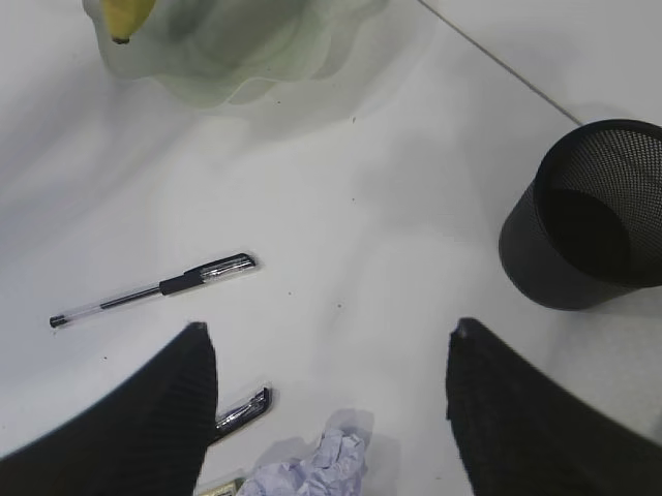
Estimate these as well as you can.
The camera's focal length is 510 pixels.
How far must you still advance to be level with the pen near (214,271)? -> ~9 in
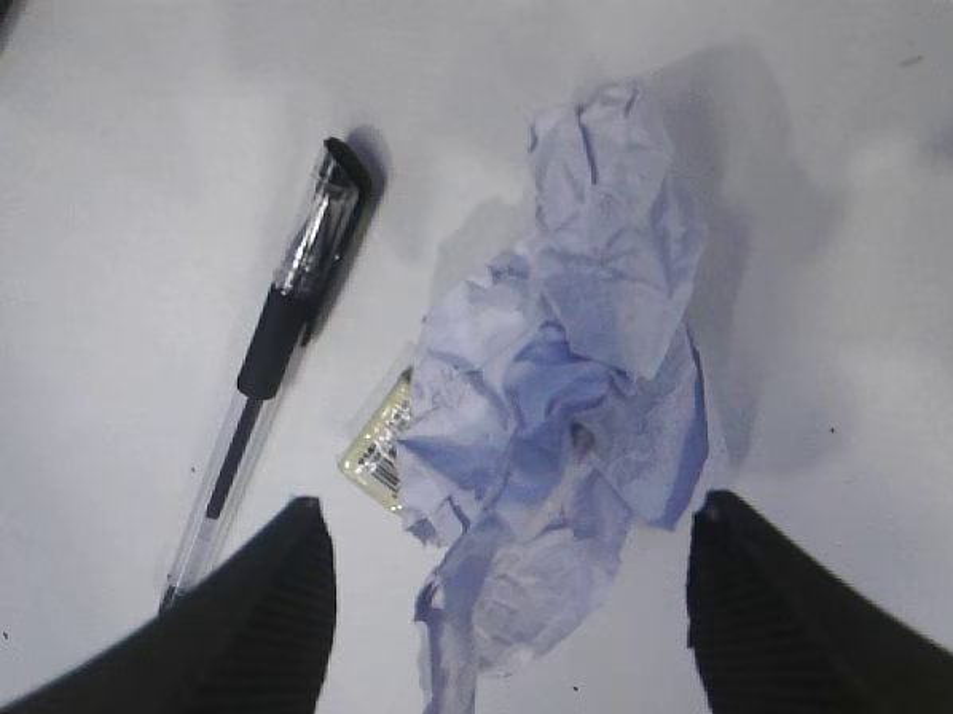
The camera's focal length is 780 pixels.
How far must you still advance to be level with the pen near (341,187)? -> ~3 in
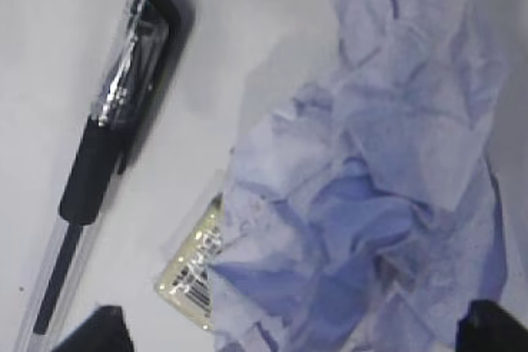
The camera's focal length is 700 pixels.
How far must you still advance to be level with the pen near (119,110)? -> ~3 in
